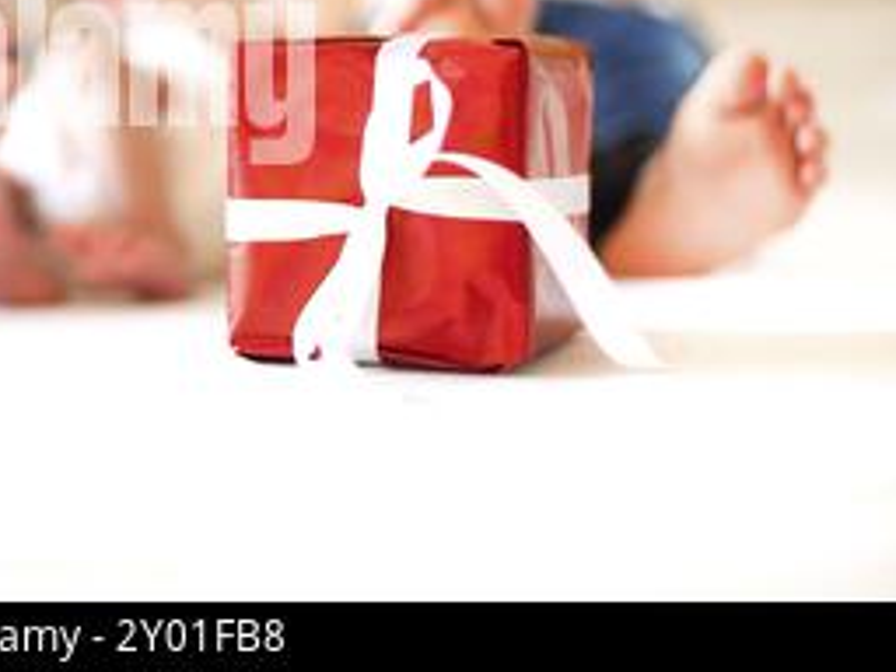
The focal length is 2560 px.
Is the spot at pixel 204,173 set back farther from the camera than the spot at pixel 418,243?
Answer:
yes
how far is it the spot at pixel 705,456 to the spot at pixel 481,239
Round it. Tell me briefly.
Answer:
About 0.12 metres, straight-line.
camera to the red gift box at pixel 425,204 distance pls
Round it. Tell me briefly.
Answer:
Looks like 0.92 metres.
